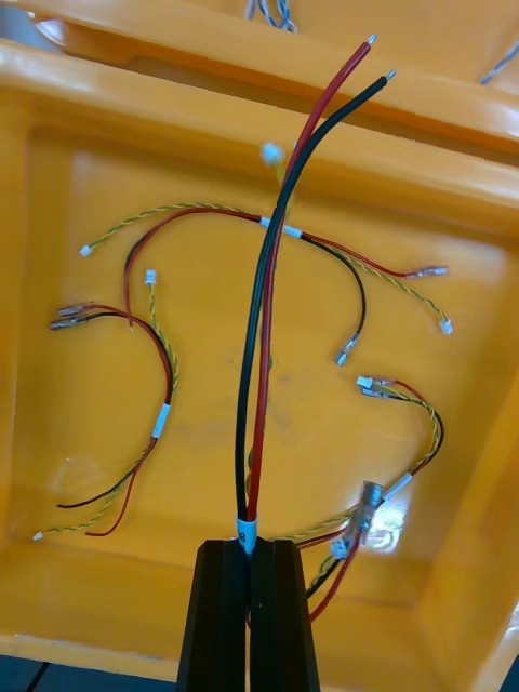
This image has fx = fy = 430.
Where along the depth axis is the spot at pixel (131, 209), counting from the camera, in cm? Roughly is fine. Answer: 23 centimetres
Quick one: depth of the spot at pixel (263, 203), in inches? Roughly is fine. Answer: 9 inches
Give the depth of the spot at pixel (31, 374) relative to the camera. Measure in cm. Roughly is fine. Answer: 26 centimetres
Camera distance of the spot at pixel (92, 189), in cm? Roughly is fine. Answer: 23 centimetres
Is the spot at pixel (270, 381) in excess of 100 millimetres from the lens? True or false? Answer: True
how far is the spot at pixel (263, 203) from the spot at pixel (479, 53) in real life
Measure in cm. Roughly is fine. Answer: 13 centimetres
